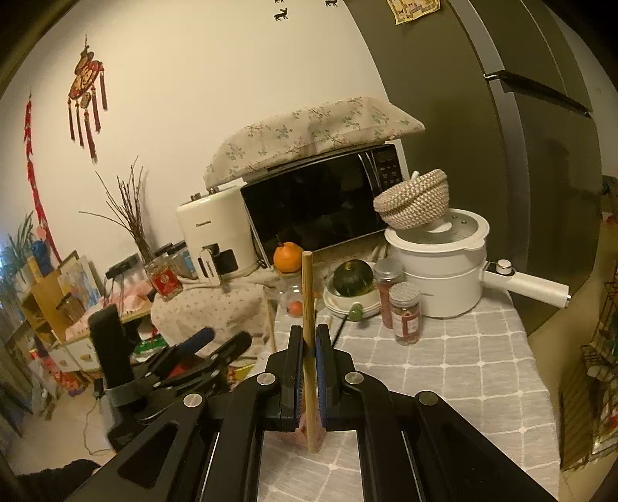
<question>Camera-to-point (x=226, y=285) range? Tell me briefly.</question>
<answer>It's 28.5 inches away.</answer>
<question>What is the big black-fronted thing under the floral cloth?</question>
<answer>It is a microwave oven.</answer>
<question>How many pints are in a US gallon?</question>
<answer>There are 8 pints in a US gallon.</answer>
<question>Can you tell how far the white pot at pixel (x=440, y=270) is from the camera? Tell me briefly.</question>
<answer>Depth: 15.2 inches.</answer>
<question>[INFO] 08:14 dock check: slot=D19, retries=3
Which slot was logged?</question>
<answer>The logged slot was D19.</answer>
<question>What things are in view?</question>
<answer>There is a microwave, an air fryer, a white pot, some jars, a fridge, a wooden stick, a tablecloth and red wall hangings.</answer>
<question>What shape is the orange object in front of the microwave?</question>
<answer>Roughly round</answer>
